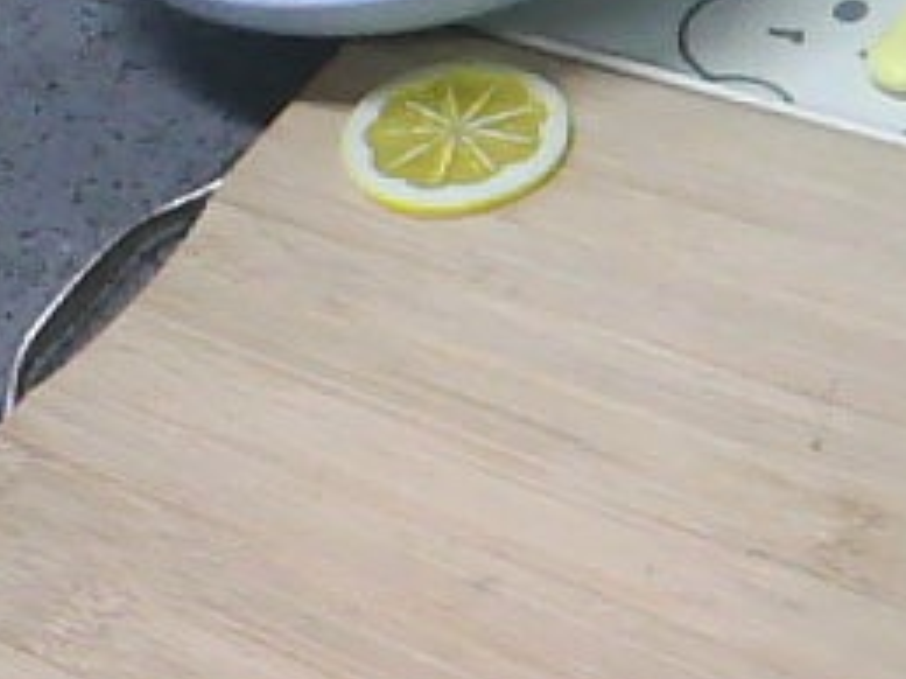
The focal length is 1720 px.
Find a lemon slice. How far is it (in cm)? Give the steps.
Position in the image: (459, 134)
Edges: (344, 138), (568, 138)
Apparent size = 568 − 344 = 224 px
True size ≈ 5.7 cm
Depth = focal length × true size ÷ apparent size = 1720 × 5.7 ÷ 224 = 43.8 cm
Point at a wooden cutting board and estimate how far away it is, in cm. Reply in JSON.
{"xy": [435, 579], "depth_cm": 35.7}
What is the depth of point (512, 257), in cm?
41.3
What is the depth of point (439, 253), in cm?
41.7
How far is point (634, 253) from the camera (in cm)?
40.8
